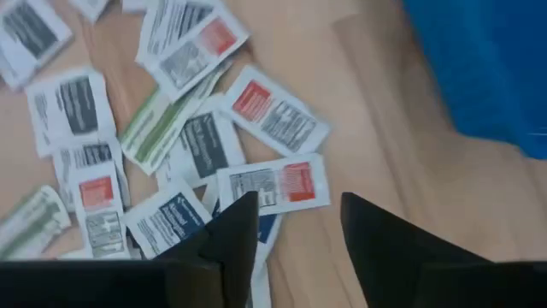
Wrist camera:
Along the camera's left-right direction, which way would the orange label at pixel <96, 189> have to move to get farther from the red-printed packet at pixel <287, 180>: left or right?
Answer:
left
Were this image turned on its side clockwise, would the orange label at pixel <96, 189> be shown below or above the red-printed packet at pixel <287, 180>?
Answer:
above
